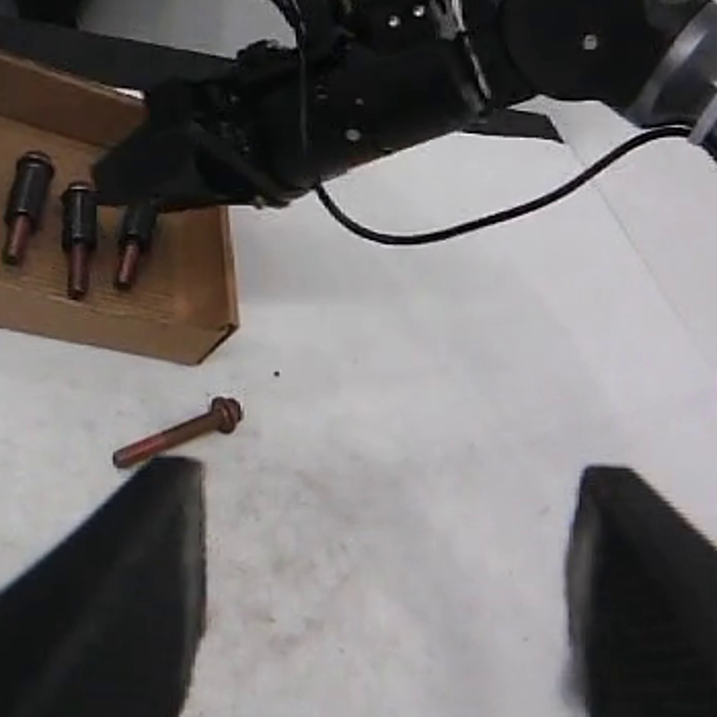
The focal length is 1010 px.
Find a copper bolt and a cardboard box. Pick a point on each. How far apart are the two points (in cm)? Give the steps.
Copper bolt: pixel (222, 418), depth ~ 53.0 cm
Cardboard box: pixel (13, 107), depth ~ 58.2 cm
Difference across the image ~ 21.2 cm
Depth difference = 58.2 - 53.0 = 5.2 cm
Distance = sqrt(difference across the image**2 + depth difference**2) = sqrt(21.2**2 + 5.2**2) = 21.8 cm
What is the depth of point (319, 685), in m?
0.483
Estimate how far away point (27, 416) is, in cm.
48.1
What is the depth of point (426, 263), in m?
0.742
